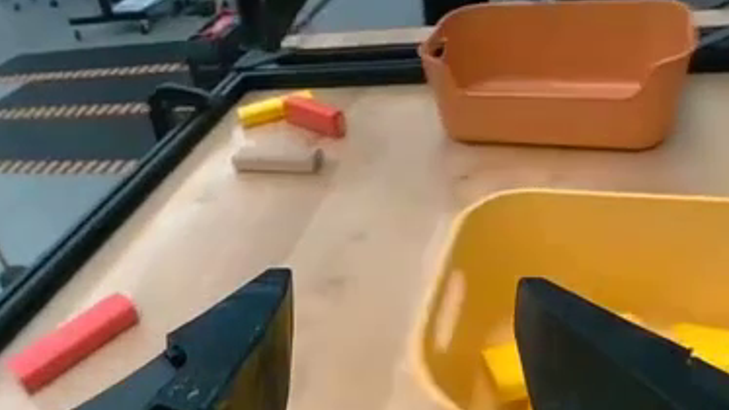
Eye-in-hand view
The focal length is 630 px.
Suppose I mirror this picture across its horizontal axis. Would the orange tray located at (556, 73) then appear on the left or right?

right

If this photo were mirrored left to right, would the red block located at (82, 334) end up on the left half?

no

